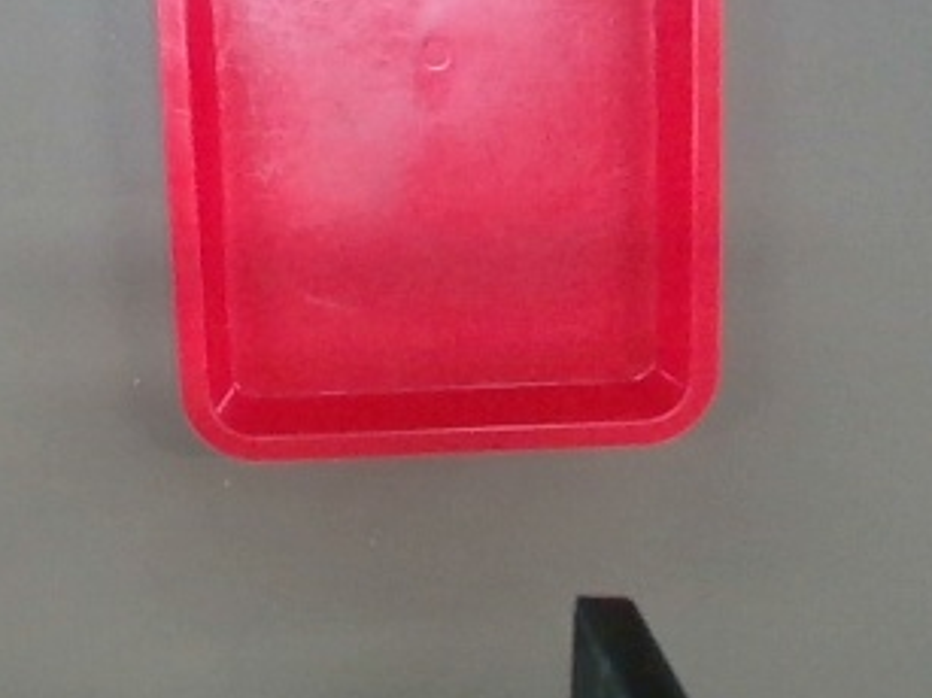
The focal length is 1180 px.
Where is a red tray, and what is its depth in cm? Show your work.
Location: (435, 104)
Opposite edges: (164, 115), (719, 91)
Apparent size = sqrt((719 - 164)^2 + (115 - 91)^2) = 556 px
Physical size ≈ 26.3 cm
Distance from the camera = focal length * physical size / apparent size = 1180 * 26.3 / 556 = 55.8 cm
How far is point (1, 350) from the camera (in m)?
0.607
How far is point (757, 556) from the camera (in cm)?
61.9
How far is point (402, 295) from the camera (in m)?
0.599
